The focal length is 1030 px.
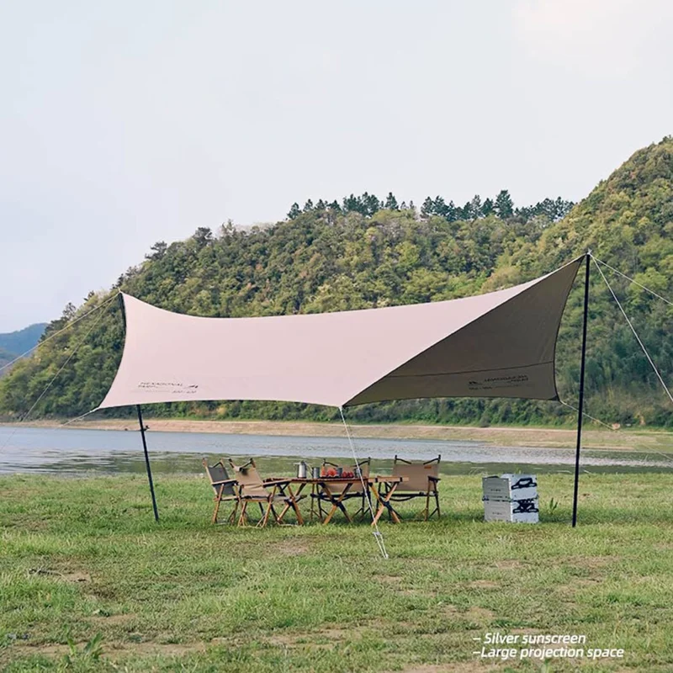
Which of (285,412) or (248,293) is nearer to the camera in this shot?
(285,412)

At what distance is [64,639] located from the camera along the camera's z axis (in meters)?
4.19

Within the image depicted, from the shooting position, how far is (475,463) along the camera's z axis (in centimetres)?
2109

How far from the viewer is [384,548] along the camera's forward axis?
646cm

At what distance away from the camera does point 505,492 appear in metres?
7.95

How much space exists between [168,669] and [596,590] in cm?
231

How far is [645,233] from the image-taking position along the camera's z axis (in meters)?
40.1

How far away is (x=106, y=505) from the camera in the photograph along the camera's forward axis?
32.7ft

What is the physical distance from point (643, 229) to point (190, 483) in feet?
102

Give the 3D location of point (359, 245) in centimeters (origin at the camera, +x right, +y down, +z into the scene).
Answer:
(119, -469, 5278)

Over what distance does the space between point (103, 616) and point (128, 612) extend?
118mm

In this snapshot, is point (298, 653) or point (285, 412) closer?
point (298, 653)

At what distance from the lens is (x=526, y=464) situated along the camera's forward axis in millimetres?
20766

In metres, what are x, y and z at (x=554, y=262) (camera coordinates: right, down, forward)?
(9.19, -3.10, 43.22)

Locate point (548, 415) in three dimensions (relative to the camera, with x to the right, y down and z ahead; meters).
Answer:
(7.36, 2.74, 35.75)

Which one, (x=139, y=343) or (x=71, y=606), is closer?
(x=71, y=606)

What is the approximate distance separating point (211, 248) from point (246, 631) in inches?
2024

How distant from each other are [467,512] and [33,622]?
519 centimetres

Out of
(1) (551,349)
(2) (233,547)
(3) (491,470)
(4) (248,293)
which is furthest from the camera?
(4) (248,293)

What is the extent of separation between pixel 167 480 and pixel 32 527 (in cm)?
603

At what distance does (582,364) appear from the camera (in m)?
7.54

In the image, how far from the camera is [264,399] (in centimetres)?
782

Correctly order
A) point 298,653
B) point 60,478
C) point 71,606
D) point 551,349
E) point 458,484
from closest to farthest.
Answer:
point 298,653 → point 71,606 → point 551,349 → point 458,484 → point 60,478
